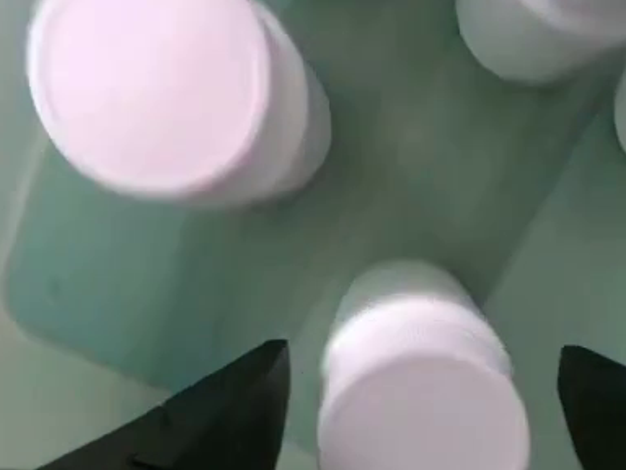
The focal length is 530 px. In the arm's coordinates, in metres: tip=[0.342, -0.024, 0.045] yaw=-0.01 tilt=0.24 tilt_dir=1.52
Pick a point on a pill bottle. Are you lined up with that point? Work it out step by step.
Pill bottle: at (418, 410)
Where the gripper would land: (433, 372)
Offset right in the picture ~ -0.005 m
Offset up in the picture ~ 0.000 m
Picture right, in the arm's axes = (cos(yaw), sin(yaw)) = (cos(-0.01), sin(-0.01)) = (1.000, -0.010)
Picture up, in the arm's axes = (-sin(yaw), cos(yaw)) = (0.010, 1.000)
Move = offset right * picture right + offset up * picture up = -0.005 * (1.000, -0.010) + 0.000 * (0.010, 1.000) = (-0.005, 0.000) m
Goal = tip + move = (0.342, -0.024) + (-0.005, 0.000) = (0.337, -0.024) m
Distance to move = sqrt((-0.005)**2 + 0.000**2) = 0.005 m
Lined up (within 0.02 m)? 0.005 < 0.02, so yes
